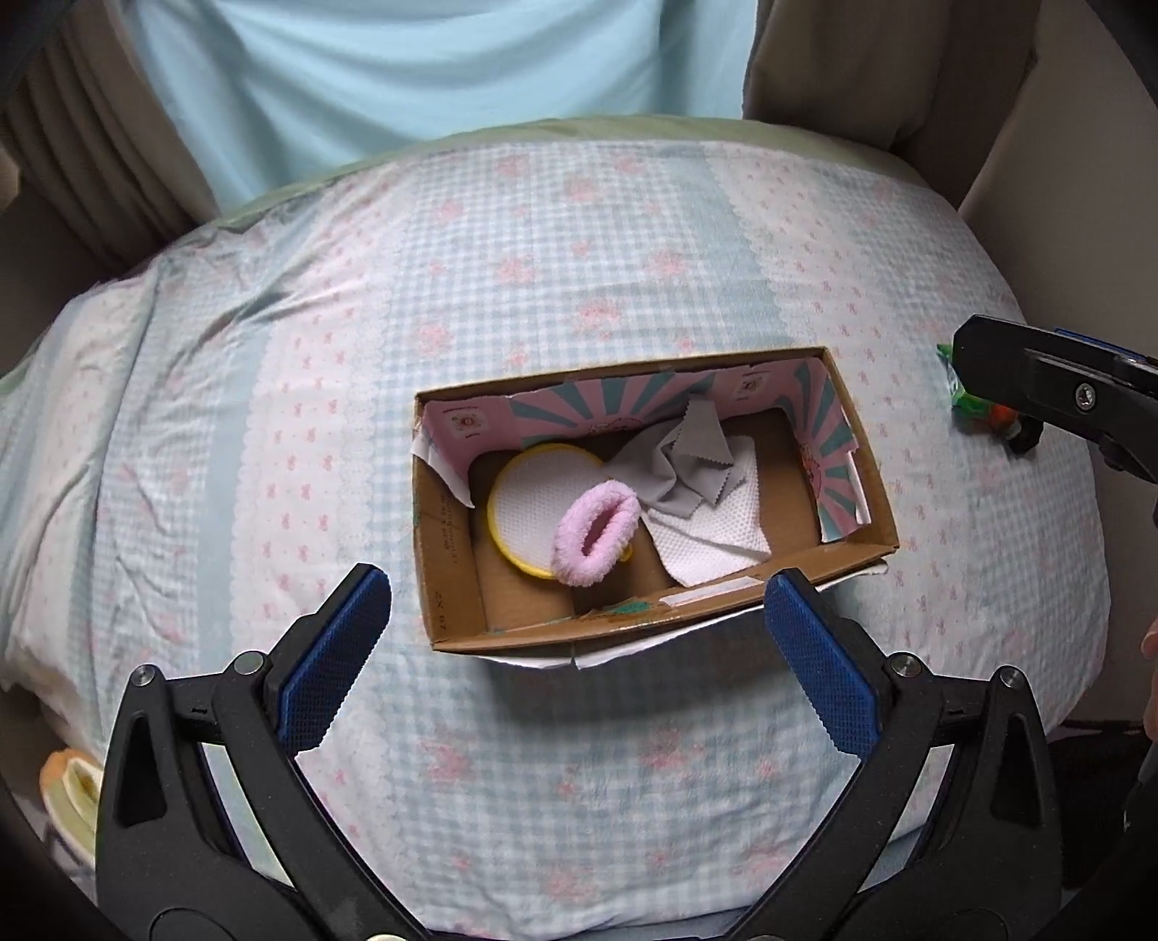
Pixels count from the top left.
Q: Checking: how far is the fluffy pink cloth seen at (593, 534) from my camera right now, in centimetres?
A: It's roughly 30.0 cm from the lens.
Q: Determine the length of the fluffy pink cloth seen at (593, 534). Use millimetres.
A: 80 mm or so.
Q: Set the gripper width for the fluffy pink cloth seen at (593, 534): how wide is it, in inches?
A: Somewhere near 1.8 in.
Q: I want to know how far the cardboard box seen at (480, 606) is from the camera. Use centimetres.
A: About 31.5 cm.
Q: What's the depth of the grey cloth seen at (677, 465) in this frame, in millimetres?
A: Maybe 358 mm.
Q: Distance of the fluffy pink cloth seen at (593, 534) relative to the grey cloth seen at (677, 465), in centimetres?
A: 10.2 cm
